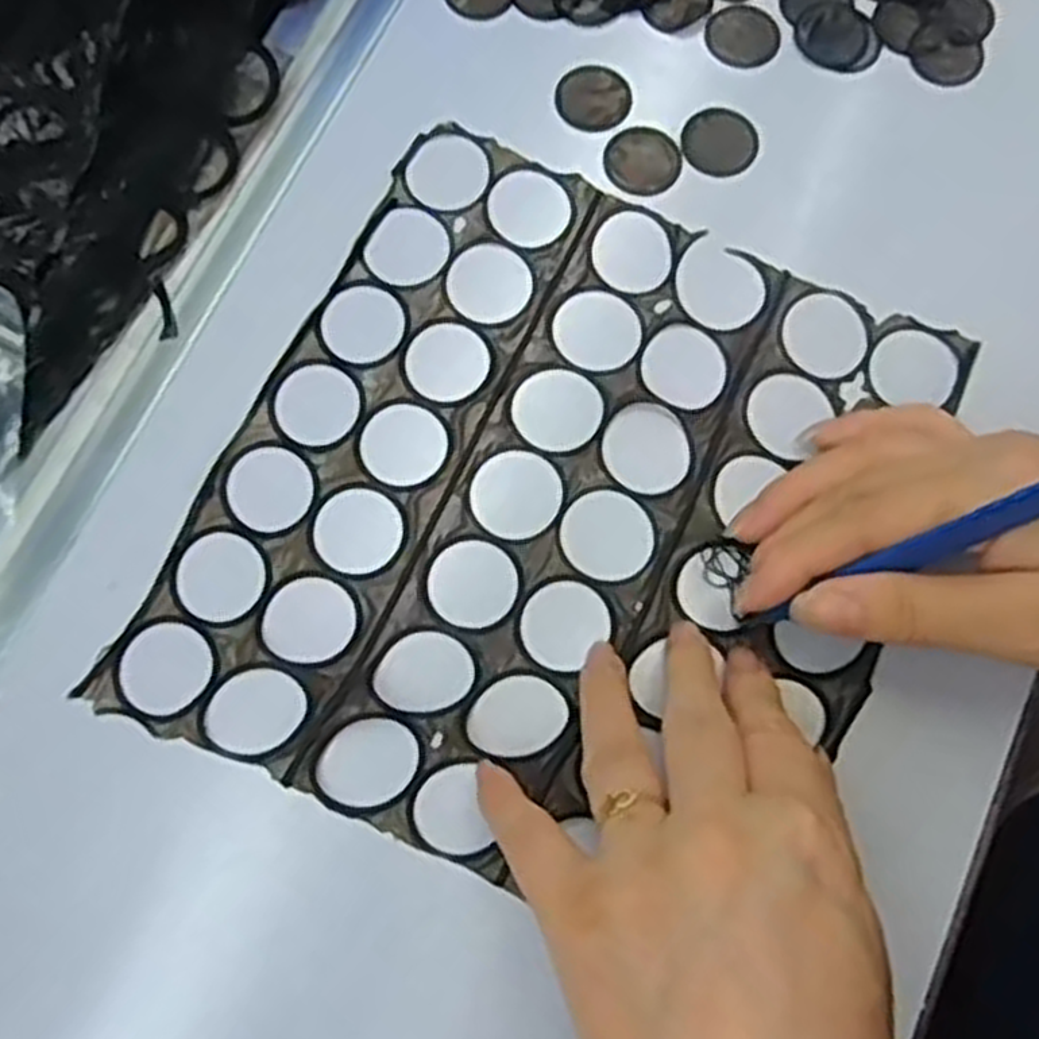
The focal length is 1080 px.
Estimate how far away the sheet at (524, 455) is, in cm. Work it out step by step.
Endpoints: (702, 232), (341, 815)
Actual span ≈ 22.6 cm
Apparent span = √((702 − 341)² + (815 − 232)²) = 686 px
Distance = focal length × actual span / apparent span = 1080 × 22.6 / 686 = 35.6 cm
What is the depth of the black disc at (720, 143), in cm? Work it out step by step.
Endpoints: (680, 142), (759, 142)
Actual span ≈ 2.9 cm
Apparent span = 759 − 680 = 79 px
Distance = focal length × actual span / apparent span = 1080 × 2.9 / 79 = 39.6 cm
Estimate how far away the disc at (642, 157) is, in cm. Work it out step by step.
Endpoints: (602, 161), (682, 161)
Actual span ≈ 2.9 cm
Apparent span = 682 − 602 = 80 px
Distance = focal length × actual span / apparent span = 1080 × 2.9 / 80 = 39.1 cm
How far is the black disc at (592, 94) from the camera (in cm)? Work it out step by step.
Endpoints: (554, 98), (632, 98)
Actual span ≈ 2.9 cm
Apparent span = 632 − 554 = 78 px
Distance = focal length × actual span / apparent span = 1080 × 2.9 / 78 = 40.2 cm
